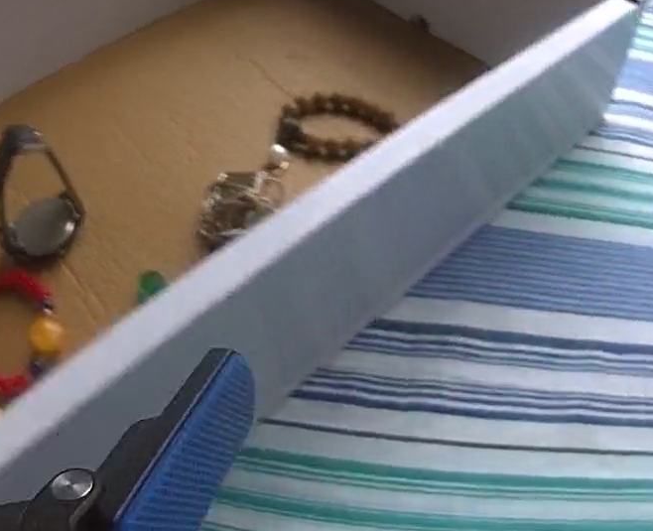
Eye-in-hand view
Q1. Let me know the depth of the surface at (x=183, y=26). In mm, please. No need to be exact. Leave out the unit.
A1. 440

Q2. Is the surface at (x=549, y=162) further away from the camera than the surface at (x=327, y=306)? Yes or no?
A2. yes

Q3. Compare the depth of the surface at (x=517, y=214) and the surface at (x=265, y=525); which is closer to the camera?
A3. surface at (x=265, y=525)

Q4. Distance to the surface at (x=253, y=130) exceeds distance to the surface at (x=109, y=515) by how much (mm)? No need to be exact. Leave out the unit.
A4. 293

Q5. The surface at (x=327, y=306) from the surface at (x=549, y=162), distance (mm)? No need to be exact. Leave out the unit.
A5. 178

